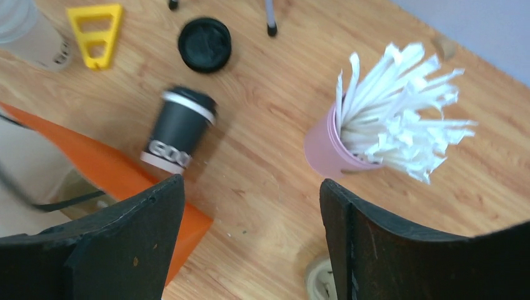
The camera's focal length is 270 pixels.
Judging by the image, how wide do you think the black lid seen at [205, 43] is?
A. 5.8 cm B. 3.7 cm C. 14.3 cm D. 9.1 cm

D. 9.1 cm

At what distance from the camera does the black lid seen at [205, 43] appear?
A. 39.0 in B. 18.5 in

B. 18.5 in

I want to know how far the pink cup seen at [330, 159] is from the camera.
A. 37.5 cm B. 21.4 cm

A. 37.5 cm

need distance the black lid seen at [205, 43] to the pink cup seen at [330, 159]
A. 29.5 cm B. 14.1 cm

A. 29.5 cm

